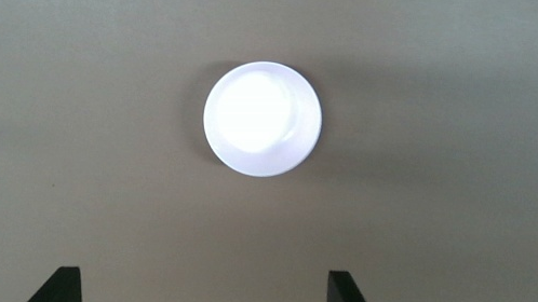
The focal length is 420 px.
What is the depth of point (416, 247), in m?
0.499
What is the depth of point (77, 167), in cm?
47.6
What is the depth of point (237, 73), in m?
0.435
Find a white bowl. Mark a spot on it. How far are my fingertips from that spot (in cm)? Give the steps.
Where the fingertips would meet: pixel (205, 294), depth ≈ 16.4 cm
White bowl: pixel (263, 110), depth ≈ 45.0 cm
Forward = object depth − fingertip depth = 45.0 − 16.4 = 28.6 cm
Right of the fingertips ≈ 4.4 cm
Down from the fingertips ≈ -9.0 cm
Distance = √(forward² + right² + down²) = √(28.6² + 4.4² + (-9.0)²) = 30.3 cm
